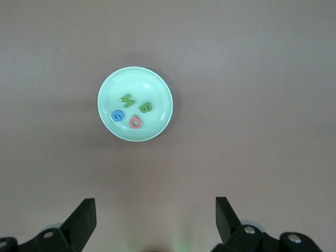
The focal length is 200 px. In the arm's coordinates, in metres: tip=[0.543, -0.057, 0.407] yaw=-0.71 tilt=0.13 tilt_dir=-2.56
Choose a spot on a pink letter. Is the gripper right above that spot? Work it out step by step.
Pink letter: pixel (136, 122)
Spot straight below the gripper: (168, 114)
Gap right in the picture ≈ -0.090 m
Gap up in the picture ≈ -0.022 m
Picture right, in the arm's axes = (cos(yaw), sin(yaw)) = (cos(-0.71), sin(-0.71)) = (0.758, -0.652)
Picture up, in the arm's axes = (-sin(yaw), cos(yaw)) = (0.652, 0.758)
Move = gap right × picture right + gap up × picture up = -0.090 × (0.758, -0.652) + (-0.022) × (0.652, 0.758) = (-0.083, 0.042) m
Goal = tip + move = (0.543, -0.057) + (-0.083, 0.042) = (0.460, -0.015) m
Distance to move = √((-0.083)² + 0.042²) = 0.093 m
Lined up (within 0.02 m)? 0.093 ≥ 0.02, so no
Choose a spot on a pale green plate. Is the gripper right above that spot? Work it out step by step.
Pale green plate: pixel (160, 94)
Spot straight below the gripper: (168, 114)
Gap right in the picture ≈ -0.022 m
Gap up in the picture ≈ 0.051 m
Picture right, in the arm's axes = (cos(yaw), sin(yaw)) = (cos(-0.71), sin(-0.71)) = (0.758, -0.652)
Picture up, in the arm's axes = (-sin(yaw), cos(yaw)) = (0.652, 0.758)
Move = gap right × picture right + gap up × picture up = -0.022 × (0.758, -0.652) + 0.051 × (0.652, 0.758) = (0.017, 0.053) m
Goal = tip + move = (0.543, -0.057) + (0.017, 0.053) = (0.560, -0.004) m
Distance to move = √(0.017² + 0.053²) = 0.056 m
Lined up (within 0.02 m)? 0.056 ≥ 0.02, so no
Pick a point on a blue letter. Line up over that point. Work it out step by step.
Blue letter: pixel (119, 116)
Spot straight below the gripper: (168, 114)
Gap right in the picture ≈ -0.135 m
Gap up in the picture ≈ -0.004 m
Picture right, in the arm's axes = (cos(yaw), sin(yaw)) = (cos(-0.71), sin(-0.71)) = (0.758, -0.652)
Picture up, in the arm's axes = (-sin(yaw), cos(yaw)) = (0.652, 0.758)
Move = gap right × picture right + gap up × picture up = -0.135 × (0.758, -0.652) + (-0.004) × (0.652, 0.758) = (-0.105, 0.085) m
Goal = tip + move = (0.543, -0.057) + (-0.105, 0.085) = (0.438, 0.028) m
Distance to move = √((-0.105)² + 0.085²) = 0.135 m
Lined up before the move (within 0.02 m)? 0.135 ≥ 0.02, so no
